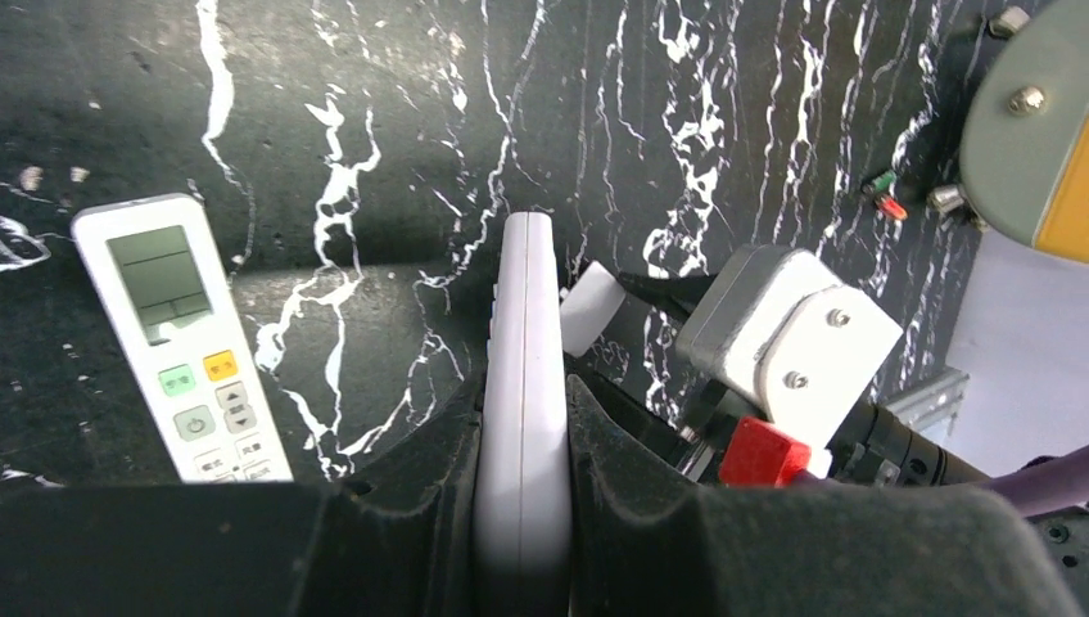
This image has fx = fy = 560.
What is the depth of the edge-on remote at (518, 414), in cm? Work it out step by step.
Real size ~ 1.6 cm
Endpoints: (483, 414), (566, 414)
Apparent size = 566 - 483 = 83 px
Distance from the camera = focal length * real size / apparent size = 560 * 1.6 / 83 = 10.8 cm
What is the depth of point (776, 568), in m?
0.033
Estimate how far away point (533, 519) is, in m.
0.086
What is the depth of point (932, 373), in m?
0.675
